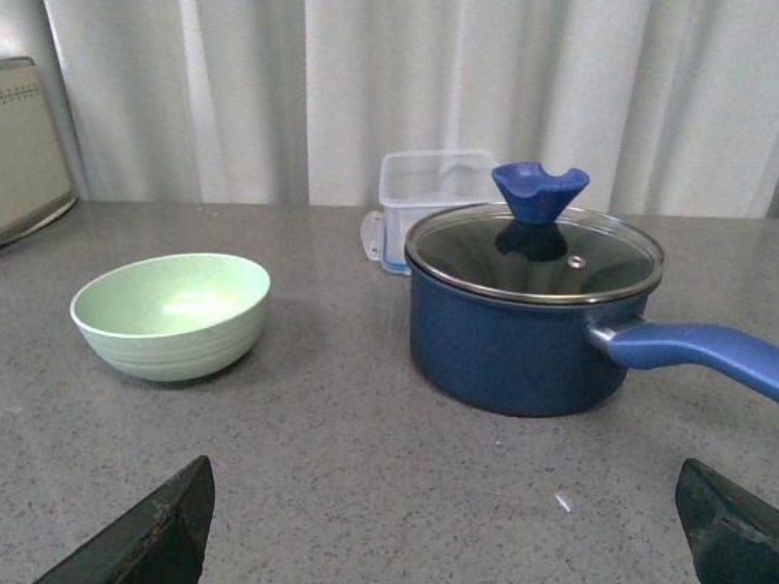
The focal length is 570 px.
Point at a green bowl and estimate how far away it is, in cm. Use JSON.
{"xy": [168, 318], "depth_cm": 44.6}
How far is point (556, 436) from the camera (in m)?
0.345
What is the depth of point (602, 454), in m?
0.332
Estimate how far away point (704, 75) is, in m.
0.645
